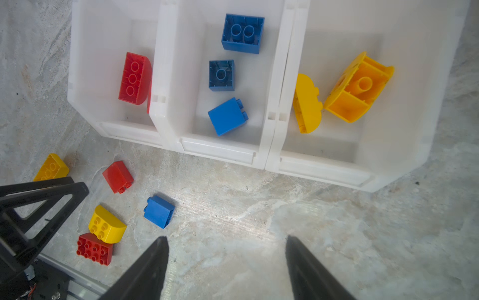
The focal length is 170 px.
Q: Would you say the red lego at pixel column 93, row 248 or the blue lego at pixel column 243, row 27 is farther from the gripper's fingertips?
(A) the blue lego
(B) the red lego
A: (B) the red lego
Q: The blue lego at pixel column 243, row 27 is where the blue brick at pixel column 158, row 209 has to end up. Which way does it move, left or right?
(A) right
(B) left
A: (A) right
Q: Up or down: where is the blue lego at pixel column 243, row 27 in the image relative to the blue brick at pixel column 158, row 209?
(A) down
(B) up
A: (B) up
